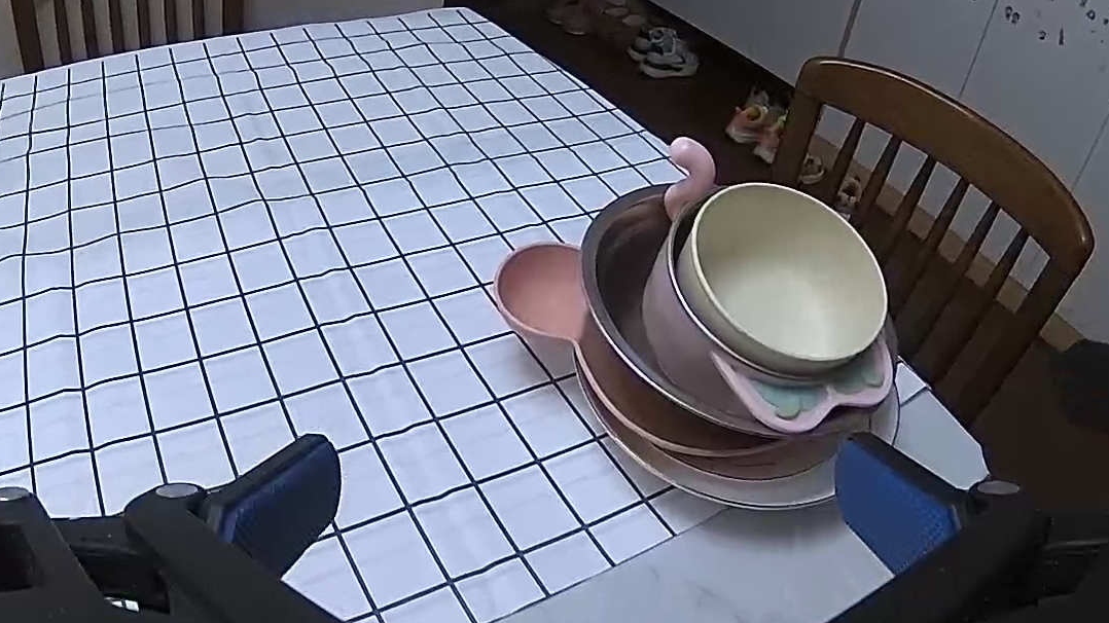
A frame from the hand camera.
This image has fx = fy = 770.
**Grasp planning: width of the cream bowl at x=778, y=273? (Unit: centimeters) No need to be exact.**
11

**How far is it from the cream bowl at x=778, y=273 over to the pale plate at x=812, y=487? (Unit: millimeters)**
121

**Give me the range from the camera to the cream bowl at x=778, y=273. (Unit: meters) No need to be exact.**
0.43

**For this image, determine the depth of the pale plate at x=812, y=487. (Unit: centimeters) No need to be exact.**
38

